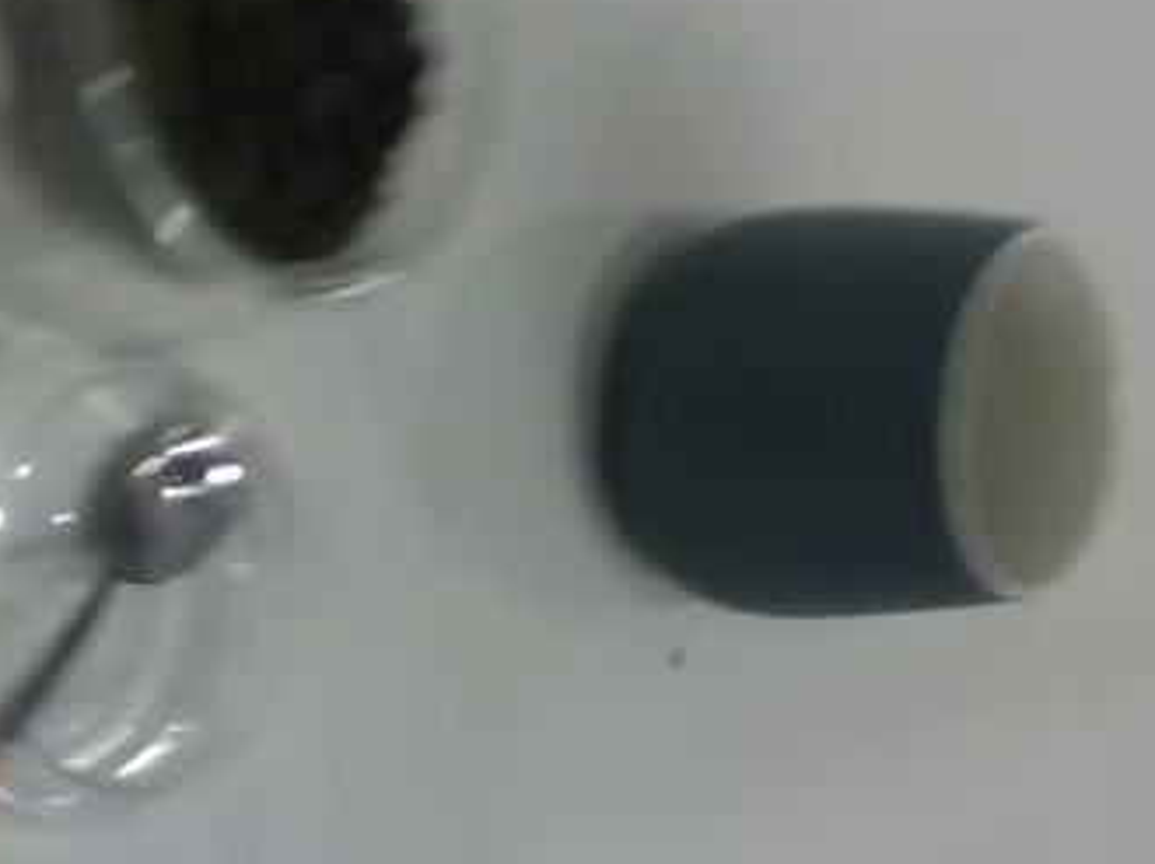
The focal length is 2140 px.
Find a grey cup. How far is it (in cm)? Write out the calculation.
Pixel: (838, 407)
Edge pixels: (593, 414), (1114, 414)
Apparent size = 1114 - 593 = 521 px
Real size: about 11.6 cm
Distance = focal length * real size / apparent size = 2140 * 11.6 / 521 = 47.6 cm
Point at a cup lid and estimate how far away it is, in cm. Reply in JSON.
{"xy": [50, 575], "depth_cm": 38.5}
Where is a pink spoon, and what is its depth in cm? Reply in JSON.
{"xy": [1, 753], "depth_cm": 38.1}
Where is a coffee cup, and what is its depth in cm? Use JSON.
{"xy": [117, 33], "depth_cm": 29.0}
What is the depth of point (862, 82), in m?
0.565
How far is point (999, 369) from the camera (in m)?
0.467
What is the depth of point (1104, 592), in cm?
69.2
